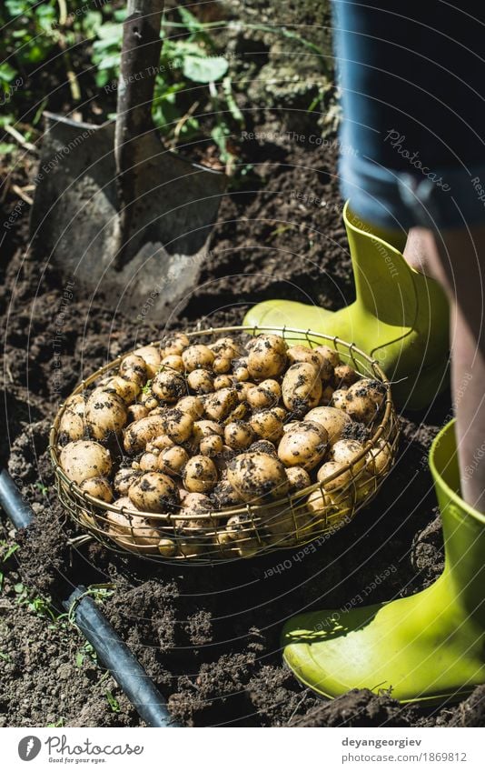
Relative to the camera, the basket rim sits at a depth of 122 centimeters.
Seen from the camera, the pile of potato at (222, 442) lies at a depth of 129 centimeters.
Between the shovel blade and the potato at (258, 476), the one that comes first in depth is the potato.
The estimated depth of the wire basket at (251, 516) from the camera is 121 centimeters.
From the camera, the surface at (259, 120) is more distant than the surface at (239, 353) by 39 centimeters.
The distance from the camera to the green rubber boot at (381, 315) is 145 centimeters.
